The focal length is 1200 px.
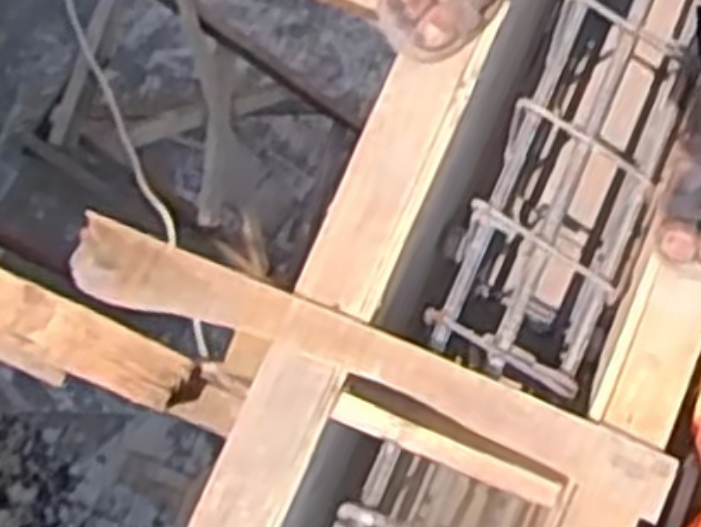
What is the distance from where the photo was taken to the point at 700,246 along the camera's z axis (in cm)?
100.2

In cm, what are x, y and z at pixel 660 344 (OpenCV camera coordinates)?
(26.5, 7.0, 101.1)

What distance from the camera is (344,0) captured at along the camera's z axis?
5.104 feet

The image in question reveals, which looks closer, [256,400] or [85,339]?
[256,400]

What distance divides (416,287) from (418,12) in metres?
0.322

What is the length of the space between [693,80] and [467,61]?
22.2 centimetres

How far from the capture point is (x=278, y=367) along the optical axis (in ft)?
3.352

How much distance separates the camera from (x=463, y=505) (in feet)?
3.456

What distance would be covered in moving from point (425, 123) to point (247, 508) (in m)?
0.361

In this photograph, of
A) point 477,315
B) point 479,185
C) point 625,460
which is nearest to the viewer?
point 625,460

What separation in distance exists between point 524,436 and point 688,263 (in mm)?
206

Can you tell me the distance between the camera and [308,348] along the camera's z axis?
3.337 feet

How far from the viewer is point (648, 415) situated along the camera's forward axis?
3.299 ft

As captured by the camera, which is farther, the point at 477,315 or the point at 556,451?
the point at 477,315

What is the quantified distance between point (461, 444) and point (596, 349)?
0.168 m

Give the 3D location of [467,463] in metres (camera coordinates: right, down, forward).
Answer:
(0.096, 0.163, 0.983)

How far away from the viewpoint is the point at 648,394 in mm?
1008

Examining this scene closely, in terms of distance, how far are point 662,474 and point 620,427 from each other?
5.1 cm

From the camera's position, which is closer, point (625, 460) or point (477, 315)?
point (625, 460)

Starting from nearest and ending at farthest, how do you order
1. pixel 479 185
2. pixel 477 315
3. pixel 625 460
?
pixel 625 460
pixel 477 315
pixel 479 185

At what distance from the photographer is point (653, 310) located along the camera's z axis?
1015 millimetres

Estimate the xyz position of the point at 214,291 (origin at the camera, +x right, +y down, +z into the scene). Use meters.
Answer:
(-0.112, 0.023, 1.032)

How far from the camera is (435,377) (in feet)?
3.275
